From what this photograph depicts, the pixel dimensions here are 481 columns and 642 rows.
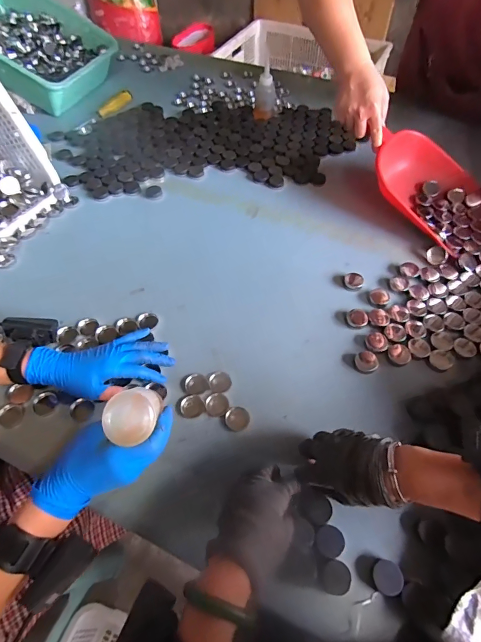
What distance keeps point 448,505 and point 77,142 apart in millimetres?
1030

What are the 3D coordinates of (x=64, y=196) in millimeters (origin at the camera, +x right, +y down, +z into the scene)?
(-375, -266, 788)

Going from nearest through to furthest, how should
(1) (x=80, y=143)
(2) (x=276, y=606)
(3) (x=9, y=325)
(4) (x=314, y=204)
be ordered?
(2) (x=276, y=606) → (3) (x=9, y=325) → (4) (x=314, y=204) → (1) (x=80, y=143)

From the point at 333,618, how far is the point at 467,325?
0.479 meters

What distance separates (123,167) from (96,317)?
16.05 inches

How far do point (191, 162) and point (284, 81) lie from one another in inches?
17.65

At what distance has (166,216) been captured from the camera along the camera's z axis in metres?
0.766

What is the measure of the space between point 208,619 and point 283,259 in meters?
0.536

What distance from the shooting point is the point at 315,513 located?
0.450 metres

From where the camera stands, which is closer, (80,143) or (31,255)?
(31,255)

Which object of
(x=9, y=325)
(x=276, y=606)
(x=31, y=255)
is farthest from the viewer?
(x=31, y=255)

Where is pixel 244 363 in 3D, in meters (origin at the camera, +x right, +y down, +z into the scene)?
(0.007, 0.066, 0.578)

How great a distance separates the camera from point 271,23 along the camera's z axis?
6.519 ft

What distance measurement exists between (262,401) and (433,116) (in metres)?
0.925

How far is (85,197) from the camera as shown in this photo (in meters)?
0.795

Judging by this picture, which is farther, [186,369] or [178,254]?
[178,254]

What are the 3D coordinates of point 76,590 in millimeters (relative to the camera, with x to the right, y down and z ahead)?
(-369, 607, 834)

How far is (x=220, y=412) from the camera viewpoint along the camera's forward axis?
53.0 centimetres

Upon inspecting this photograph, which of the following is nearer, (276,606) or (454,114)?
(276,606)

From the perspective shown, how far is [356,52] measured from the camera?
656 millimetres

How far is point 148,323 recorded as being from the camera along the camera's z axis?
60.9 centimetres

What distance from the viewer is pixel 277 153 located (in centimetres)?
86.7

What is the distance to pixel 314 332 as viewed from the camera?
24.08 inches
